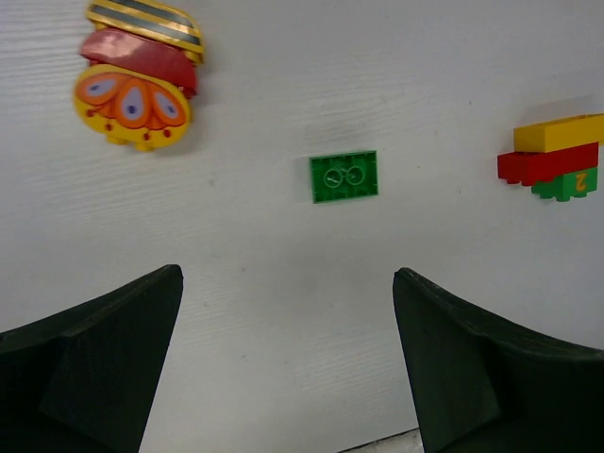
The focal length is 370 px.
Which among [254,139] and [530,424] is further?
[254,139]

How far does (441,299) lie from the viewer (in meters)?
0.10

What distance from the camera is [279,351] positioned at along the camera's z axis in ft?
0.98

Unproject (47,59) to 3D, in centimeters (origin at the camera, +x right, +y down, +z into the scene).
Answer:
(-15.2, -10.5, 22.1)

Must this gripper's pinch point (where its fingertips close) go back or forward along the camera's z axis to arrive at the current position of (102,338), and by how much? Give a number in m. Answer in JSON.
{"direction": "back", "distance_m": 0.059}

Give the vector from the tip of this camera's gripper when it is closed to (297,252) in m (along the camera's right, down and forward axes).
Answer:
(0.005, -0.002, 0.132)

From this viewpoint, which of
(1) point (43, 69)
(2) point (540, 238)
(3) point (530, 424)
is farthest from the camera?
(2) point (540, 238)

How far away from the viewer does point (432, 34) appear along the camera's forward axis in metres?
0.26

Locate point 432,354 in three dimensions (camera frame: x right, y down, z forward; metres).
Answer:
(0.038, 0.034, 0.103)

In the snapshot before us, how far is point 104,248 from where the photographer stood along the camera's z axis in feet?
0.83

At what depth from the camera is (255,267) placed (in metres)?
0.28

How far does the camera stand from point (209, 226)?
264mm

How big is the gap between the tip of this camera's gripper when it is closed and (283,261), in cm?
13.2

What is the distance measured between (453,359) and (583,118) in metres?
0.28

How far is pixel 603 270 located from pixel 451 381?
35.9 centimetres

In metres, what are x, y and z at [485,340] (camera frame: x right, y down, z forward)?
(0.039, 0.023, 0.077)

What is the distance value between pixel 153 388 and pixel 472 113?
283 mm

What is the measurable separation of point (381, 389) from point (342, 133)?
224 mm

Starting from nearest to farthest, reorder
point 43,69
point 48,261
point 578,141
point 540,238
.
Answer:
point 43,69
point 48,261
point 578,141
point 540,238

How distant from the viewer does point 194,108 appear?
0.24 metres

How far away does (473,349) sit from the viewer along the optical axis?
0.260 feet

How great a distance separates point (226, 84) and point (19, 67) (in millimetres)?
123

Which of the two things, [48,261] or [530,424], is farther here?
[48,261]

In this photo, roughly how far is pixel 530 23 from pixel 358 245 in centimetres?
21.3

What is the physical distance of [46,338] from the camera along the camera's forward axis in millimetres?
75

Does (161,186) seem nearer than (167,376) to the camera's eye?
Yes

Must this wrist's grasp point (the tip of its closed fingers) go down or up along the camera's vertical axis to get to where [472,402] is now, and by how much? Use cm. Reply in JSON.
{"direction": "down", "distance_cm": 2.0}
